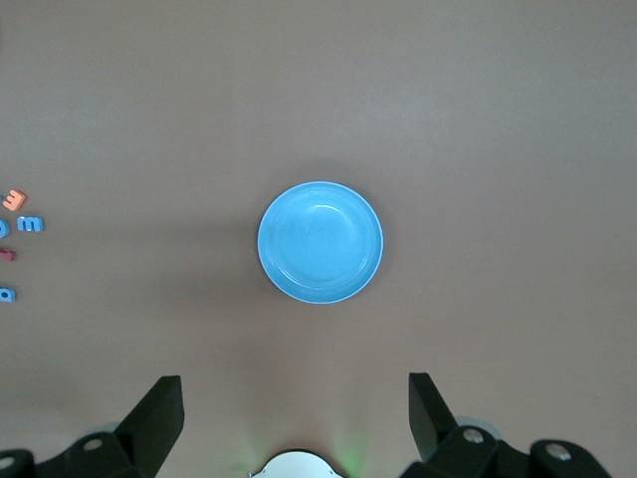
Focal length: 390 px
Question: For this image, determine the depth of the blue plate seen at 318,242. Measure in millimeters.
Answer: 628

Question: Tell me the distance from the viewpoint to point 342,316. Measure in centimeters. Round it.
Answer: 66

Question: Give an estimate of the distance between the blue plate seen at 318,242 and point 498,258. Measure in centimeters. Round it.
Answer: 29

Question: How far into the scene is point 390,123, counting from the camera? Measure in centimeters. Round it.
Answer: 59

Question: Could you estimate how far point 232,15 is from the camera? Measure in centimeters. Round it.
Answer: 57

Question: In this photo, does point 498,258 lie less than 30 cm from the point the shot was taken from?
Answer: no

